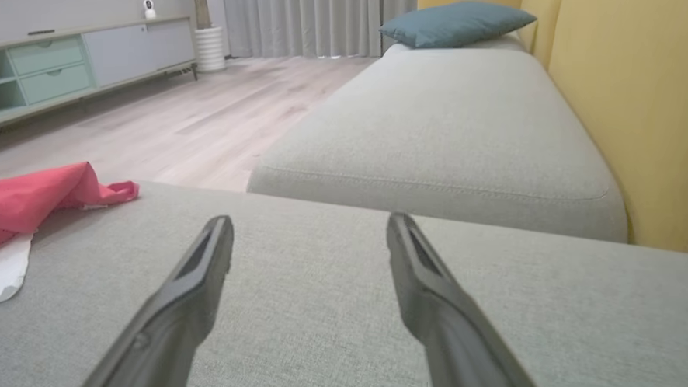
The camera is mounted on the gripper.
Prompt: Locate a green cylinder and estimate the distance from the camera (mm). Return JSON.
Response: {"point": null, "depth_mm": null}

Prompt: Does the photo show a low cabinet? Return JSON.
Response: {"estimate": true}

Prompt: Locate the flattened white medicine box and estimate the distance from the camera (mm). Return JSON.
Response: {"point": null, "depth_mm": null}

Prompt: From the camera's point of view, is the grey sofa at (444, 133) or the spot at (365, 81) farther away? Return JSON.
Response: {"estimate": "spot at (365, 81)"}

